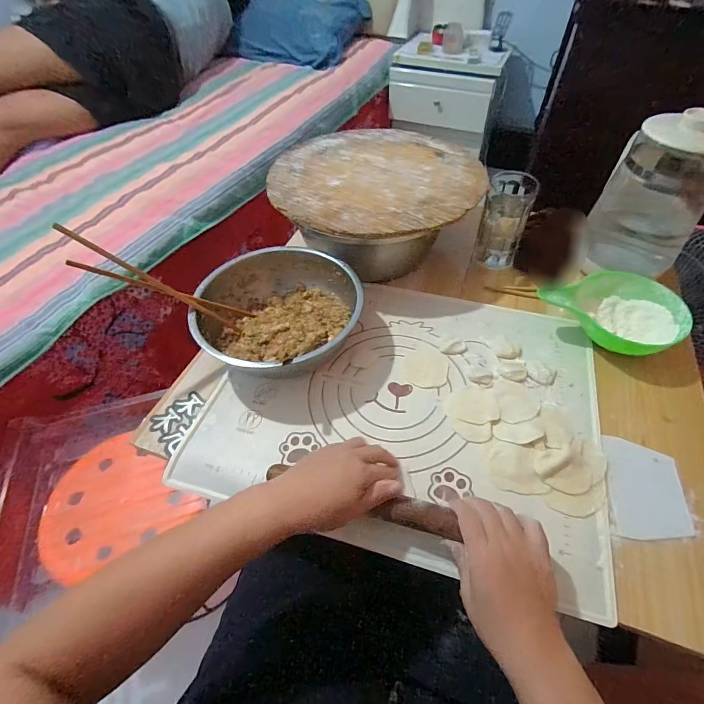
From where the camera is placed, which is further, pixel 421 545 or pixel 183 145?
pixel 183 145

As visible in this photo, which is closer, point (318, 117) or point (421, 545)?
point (421, 545)

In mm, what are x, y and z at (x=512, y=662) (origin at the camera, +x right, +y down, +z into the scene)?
(125, 240, 276)

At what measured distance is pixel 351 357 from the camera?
54.6 centimetres

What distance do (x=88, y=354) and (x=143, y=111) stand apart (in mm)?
975

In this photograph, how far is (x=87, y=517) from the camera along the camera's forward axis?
0.651 meters

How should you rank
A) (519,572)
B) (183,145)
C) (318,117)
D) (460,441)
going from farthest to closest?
(318,117) > (183,145) > (460,441) > (519,572)

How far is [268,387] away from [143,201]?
70.0 centimetres

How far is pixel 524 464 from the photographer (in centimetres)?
42.3

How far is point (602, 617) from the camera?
336 mm

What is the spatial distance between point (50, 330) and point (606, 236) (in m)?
0.993

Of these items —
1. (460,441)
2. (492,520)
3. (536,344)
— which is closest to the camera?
(492,520)

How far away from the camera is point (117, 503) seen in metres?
0.670

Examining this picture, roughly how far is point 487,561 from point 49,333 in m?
0.790

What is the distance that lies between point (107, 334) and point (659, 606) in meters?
0.960

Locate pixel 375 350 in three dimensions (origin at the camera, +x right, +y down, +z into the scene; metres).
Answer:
(0.039, 0.000, 0.552)

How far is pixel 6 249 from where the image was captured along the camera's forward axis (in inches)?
32.53

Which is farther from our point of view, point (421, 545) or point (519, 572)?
point (421, 545)

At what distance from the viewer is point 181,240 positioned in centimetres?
89.7

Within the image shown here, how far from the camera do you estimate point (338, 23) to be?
1618mm

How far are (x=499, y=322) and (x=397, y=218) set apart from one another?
0.731 feet

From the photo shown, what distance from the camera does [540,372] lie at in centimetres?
50.0

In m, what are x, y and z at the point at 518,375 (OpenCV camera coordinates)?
(0.233, 0.035, 0.502)
